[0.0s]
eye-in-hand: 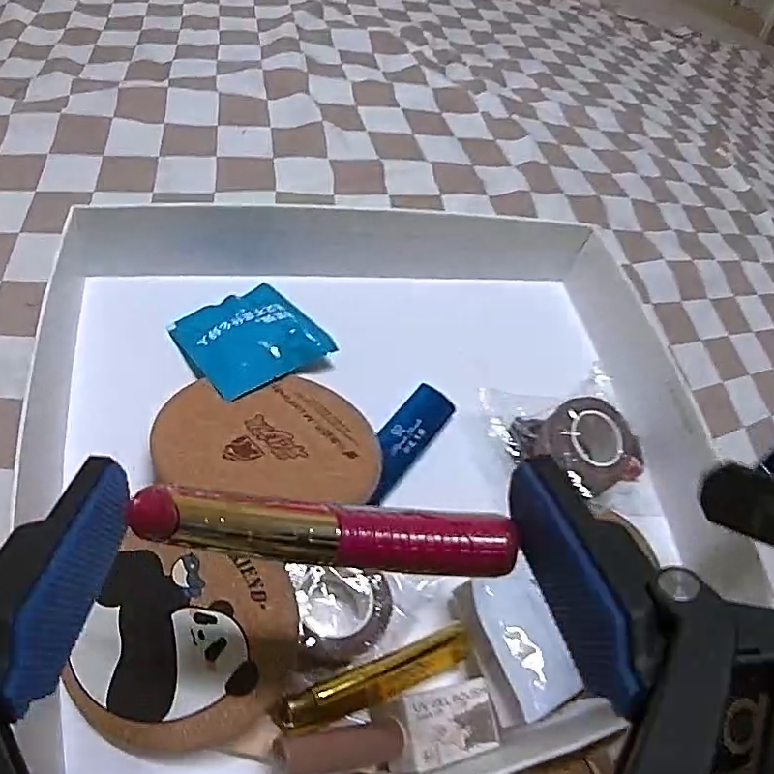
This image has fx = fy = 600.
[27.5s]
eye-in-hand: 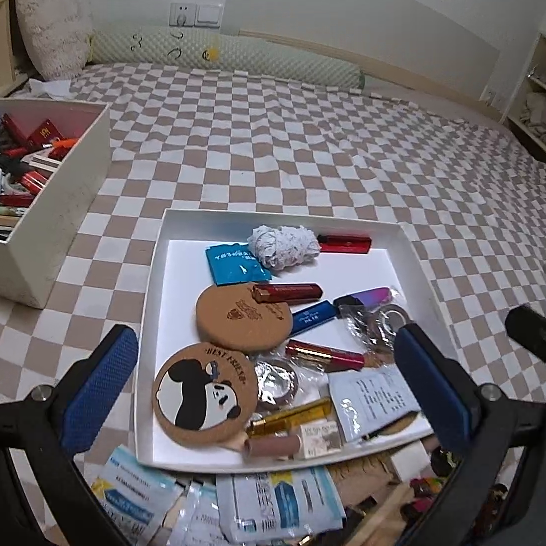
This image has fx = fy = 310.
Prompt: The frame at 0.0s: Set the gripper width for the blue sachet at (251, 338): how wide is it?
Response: About 2.6 in

